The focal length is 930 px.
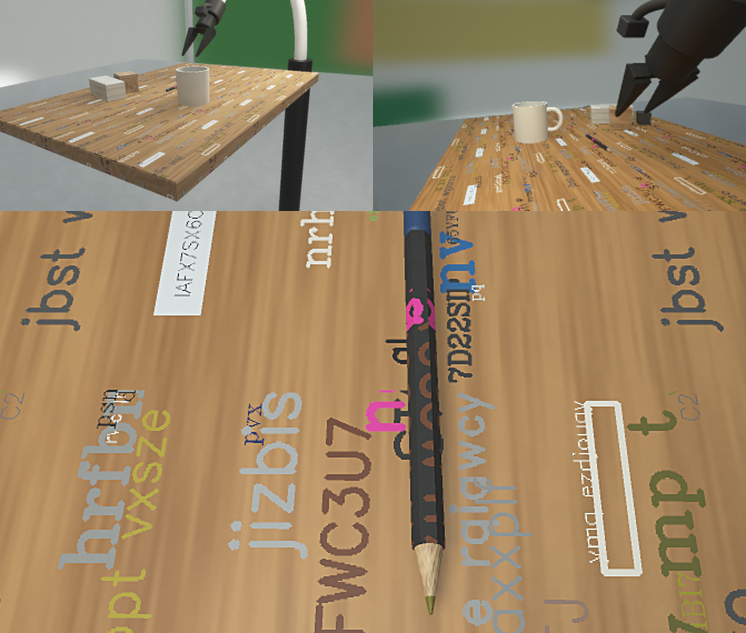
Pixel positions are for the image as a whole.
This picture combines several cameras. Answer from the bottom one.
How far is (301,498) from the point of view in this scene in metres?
0.222

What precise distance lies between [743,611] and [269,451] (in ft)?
0.378

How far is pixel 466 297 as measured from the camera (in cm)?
25.0

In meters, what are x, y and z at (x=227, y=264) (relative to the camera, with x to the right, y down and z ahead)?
(-0.040, -0.044, 0.259)

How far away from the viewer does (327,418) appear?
0.233 meters

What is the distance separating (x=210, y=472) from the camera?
0.227 m

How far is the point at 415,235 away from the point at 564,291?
4.3 centimetres

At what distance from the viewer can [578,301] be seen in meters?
0.248

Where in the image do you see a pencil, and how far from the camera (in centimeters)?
(422, 398), 22.6 centimeters

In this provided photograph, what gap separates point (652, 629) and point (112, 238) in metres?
0.178

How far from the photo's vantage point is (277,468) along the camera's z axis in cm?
22.6

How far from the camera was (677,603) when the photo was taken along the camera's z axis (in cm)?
20.5

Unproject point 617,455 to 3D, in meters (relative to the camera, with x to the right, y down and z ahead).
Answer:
(0.059, 0.008, 0.224)

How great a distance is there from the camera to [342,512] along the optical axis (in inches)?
8.65
